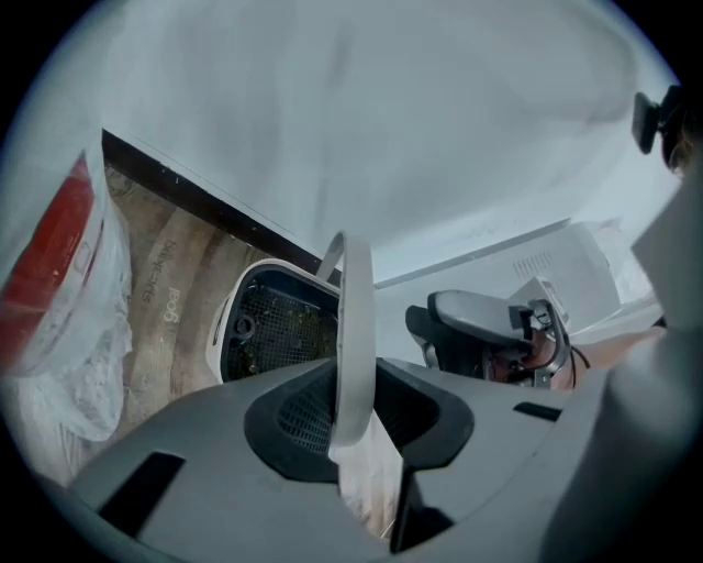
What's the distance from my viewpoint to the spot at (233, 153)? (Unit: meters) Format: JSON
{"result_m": 0.173}
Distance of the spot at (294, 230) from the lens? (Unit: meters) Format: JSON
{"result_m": 0.335}
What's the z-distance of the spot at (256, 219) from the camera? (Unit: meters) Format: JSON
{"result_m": 0.287}
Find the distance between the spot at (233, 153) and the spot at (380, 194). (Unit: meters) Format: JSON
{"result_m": 0.242}
